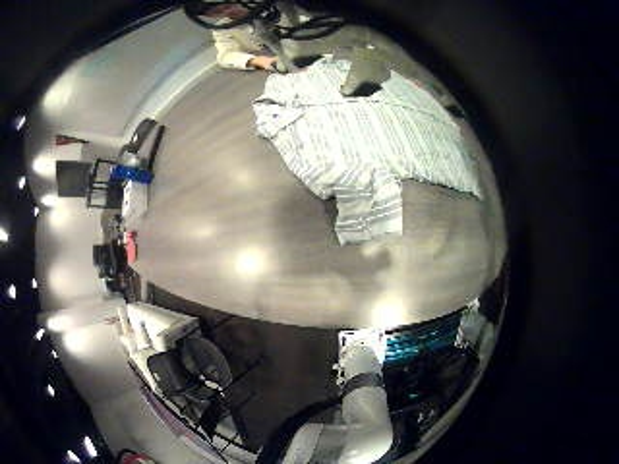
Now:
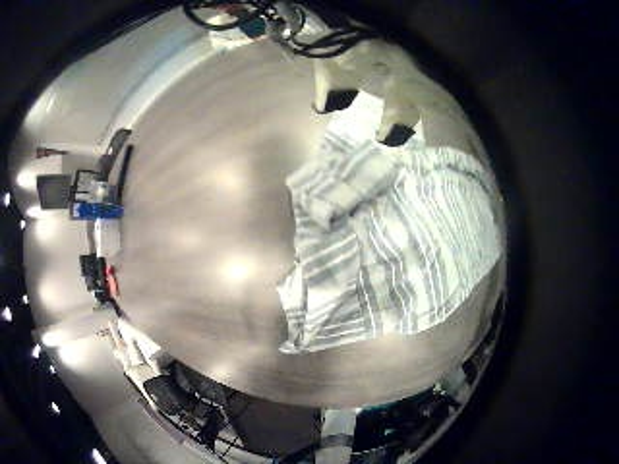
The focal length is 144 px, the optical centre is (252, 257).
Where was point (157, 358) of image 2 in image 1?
[165, 334]
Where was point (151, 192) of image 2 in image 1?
[184, 154]
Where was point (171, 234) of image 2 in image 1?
[201, 178]
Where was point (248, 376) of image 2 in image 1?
[261, 292]
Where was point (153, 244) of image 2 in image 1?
[183, 191]
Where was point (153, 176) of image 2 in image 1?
[186, 144]
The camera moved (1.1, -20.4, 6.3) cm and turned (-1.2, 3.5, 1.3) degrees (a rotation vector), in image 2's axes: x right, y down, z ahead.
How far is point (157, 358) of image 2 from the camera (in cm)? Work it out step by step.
In image 1: (165, 334)
Lens distortion: too large to triangulate
Estimated depth: about 100.6 cm
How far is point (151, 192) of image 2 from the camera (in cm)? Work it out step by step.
In image 1: (184, 154)
Lens distortion: too large to triangulate
Estimated depth: about 37.3 cm
